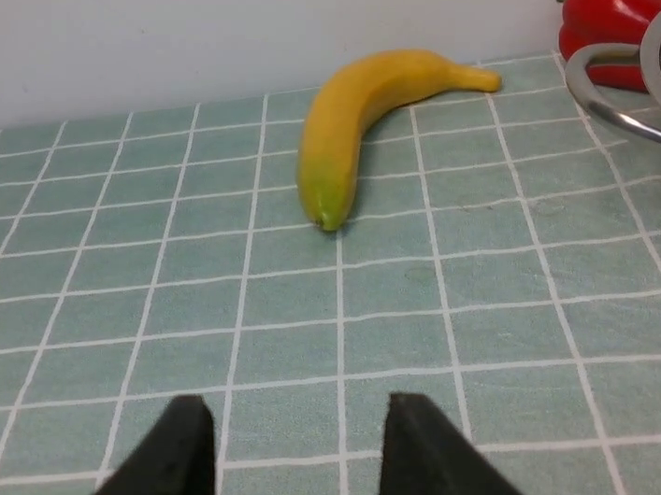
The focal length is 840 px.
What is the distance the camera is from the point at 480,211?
0.435 meters

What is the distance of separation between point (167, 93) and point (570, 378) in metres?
0.364

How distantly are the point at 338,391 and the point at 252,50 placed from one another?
0.996ft

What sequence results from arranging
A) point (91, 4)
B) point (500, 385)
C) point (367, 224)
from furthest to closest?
point (91, 4), point (367, 224), point (500, 385)

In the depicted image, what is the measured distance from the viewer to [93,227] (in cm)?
47.1

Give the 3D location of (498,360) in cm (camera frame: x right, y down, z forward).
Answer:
(6.8, 4.6, 34.6)

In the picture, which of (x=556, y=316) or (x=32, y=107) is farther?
(x=32, y=107)

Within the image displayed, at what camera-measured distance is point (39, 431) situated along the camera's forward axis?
342 mm

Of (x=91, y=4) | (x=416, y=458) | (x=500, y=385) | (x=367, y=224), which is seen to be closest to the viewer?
(x=416, y=458)

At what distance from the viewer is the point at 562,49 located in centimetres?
54.3

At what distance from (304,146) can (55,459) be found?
213mm

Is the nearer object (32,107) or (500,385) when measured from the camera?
(500,385)

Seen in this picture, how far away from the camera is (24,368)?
377mm

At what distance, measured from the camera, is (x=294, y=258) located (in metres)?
0.421

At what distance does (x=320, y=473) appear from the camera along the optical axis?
12.16 inches

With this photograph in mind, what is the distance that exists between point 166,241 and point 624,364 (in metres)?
0.236

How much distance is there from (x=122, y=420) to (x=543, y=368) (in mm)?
171

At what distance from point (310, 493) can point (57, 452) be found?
0.349 ft

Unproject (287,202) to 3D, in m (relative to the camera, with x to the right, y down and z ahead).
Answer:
(-0.024, -0.025, 0.465)

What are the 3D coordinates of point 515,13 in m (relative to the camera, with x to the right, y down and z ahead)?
(0.121, -0.154, 0.564)

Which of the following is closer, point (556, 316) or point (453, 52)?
point (556, 316)

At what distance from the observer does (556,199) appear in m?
0.436

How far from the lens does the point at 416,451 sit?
9.8 cm
